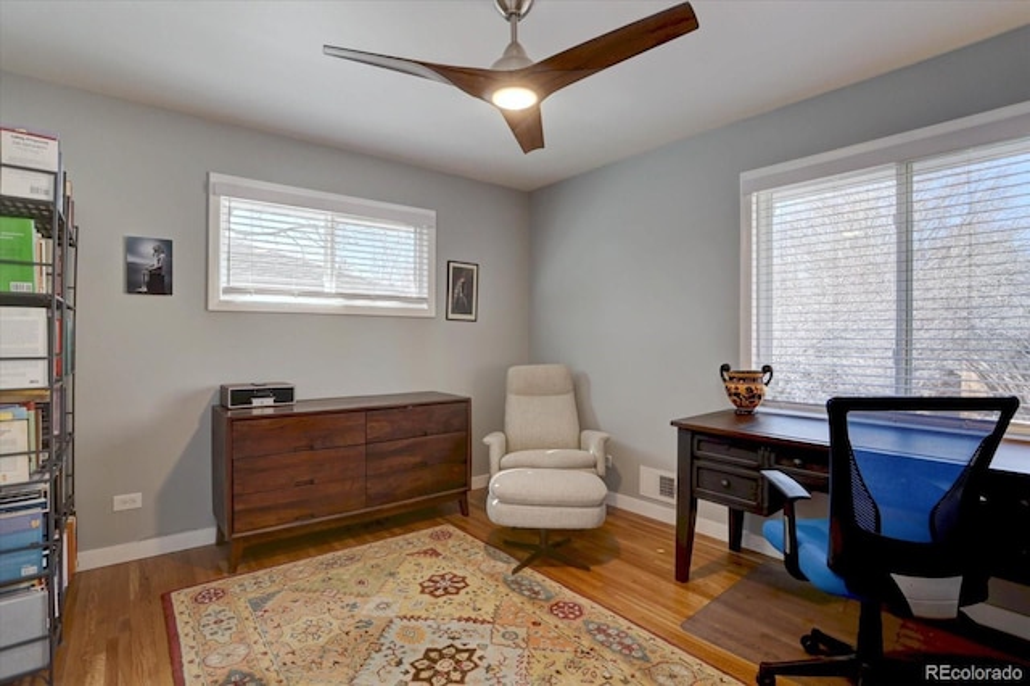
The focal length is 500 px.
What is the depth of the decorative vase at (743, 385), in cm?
277.0
